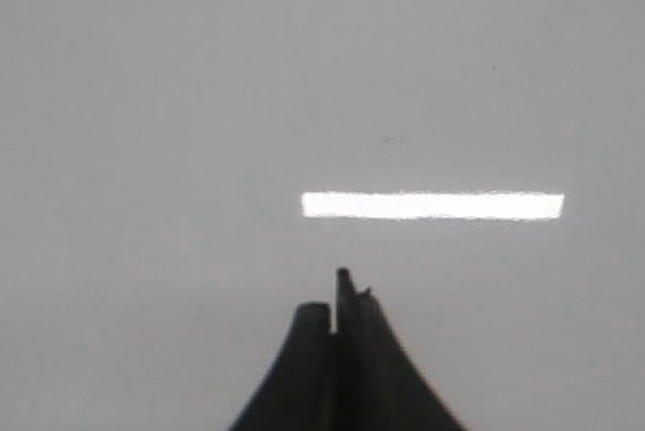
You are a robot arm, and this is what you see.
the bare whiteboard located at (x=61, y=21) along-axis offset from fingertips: 24.6 centimeters
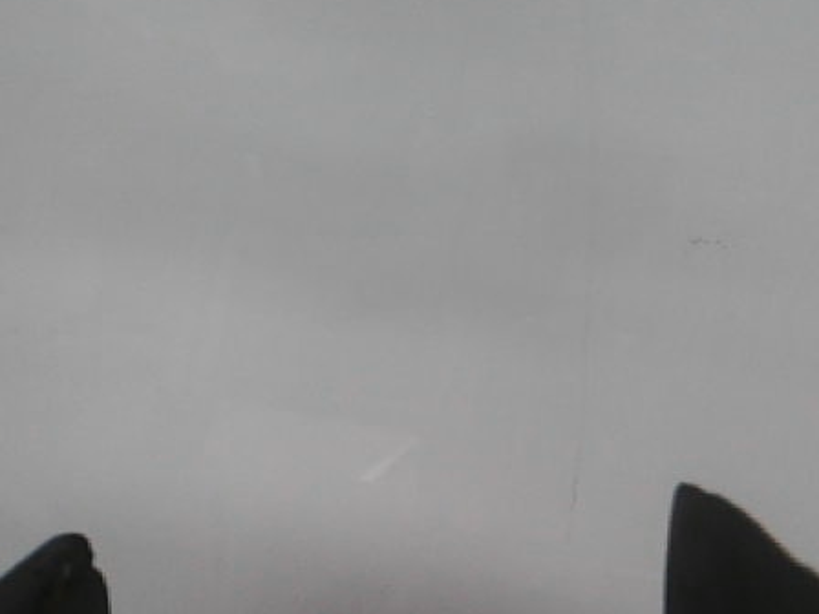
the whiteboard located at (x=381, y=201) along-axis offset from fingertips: 18.1 centimeters
